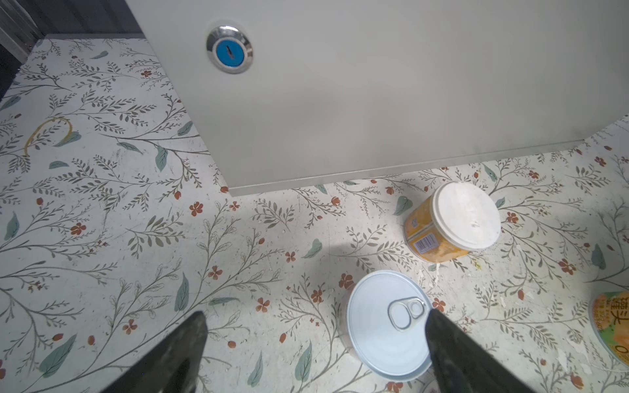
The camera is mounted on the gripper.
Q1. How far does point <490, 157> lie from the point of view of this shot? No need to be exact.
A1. 32 cm

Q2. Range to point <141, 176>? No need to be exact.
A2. 29 cm

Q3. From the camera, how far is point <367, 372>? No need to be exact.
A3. 21 cm

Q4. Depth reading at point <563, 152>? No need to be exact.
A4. 35 cm

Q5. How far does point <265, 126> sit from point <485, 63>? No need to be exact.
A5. 18 cm

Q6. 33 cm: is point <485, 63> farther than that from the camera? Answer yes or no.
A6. No

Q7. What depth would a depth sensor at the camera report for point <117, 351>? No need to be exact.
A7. 21 cm

